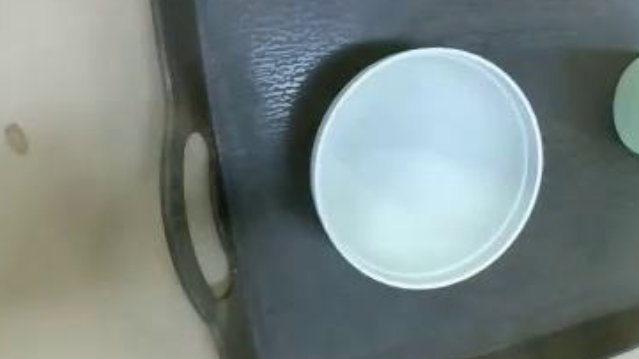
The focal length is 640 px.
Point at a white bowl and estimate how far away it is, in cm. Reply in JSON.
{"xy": [427, 158], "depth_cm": 33.7}
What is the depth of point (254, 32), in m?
0.31
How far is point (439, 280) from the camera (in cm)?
30.6
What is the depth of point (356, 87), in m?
0.27
